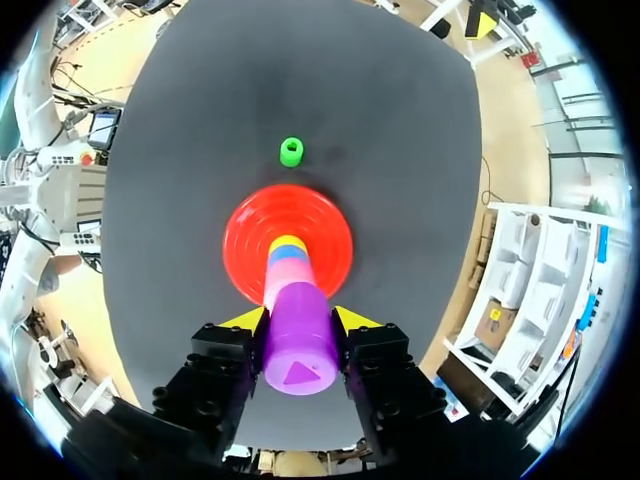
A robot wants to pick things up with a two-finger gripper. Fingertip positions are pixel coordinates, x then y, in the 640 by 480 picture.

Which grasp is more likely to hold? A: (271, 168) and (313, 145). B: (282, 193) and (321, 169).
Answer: A

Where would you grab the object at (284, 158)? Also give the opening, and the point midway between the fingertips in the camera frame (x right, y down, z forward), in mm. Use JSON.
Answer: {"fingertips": [[273, 154], [309, 155]], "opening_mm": 44, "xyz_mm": [-20, -96, 245]}

